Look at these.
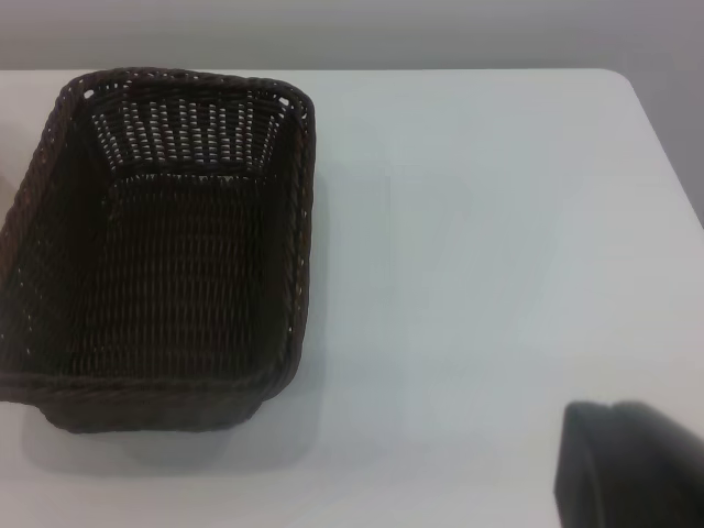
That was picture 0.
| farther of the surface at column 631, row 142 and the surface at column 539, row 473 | surface at column 631, row 142 |
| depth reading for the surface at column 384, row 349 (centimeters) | 51.5 |
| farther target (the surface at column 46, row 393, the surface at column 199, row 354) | surface at column 199, row 354 |
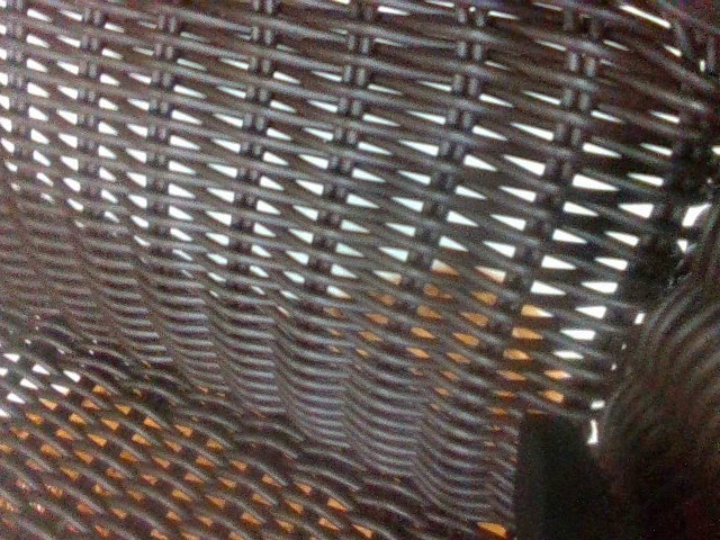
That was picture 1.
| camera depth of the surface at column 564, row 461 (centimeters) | 10.3 |
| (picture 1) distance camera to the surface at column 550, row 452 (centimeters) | 10.6 |
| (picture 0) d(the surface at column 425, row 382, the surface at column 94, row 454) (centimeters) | 23.8 |
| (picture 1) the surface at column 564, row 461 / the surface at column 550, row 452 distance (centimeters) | 0.3 |
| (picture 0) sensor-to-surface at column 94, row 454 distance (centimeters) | 46.0 |
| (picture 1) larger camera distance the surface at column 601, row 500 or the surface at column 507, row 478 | surface at column 507, row 478 |
